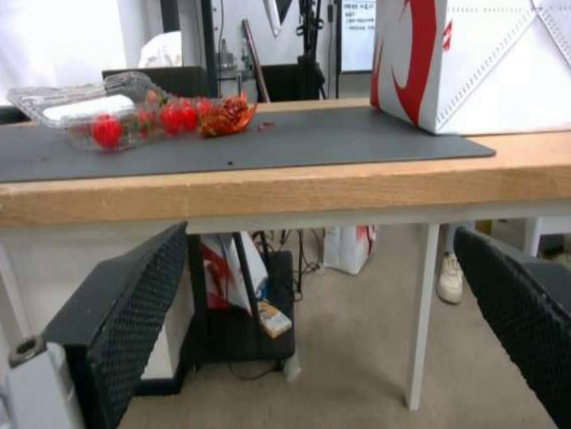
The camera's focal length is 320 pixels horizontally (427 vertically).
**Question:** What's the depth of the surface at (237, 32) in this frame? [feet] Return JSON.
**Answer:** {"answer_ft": 8.9}

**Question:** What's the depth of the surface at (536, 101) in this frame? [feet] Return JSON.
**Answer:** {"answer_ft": 1.1}

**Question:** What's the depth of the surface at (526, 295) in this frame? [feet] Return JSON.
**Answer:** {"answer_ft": 0.3}

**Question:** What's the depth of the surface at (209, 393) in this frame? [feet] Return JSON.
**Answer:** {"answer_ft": 3.8}

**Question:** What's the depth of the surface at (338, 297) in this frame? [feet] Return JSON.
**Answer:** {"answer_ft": 5.2}

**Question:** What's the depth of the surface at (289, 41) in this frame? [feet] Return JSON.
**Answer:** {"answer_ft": 8.9}

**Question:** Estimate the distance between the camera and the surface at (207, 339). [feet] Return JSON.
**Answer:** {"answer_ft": 4.1}

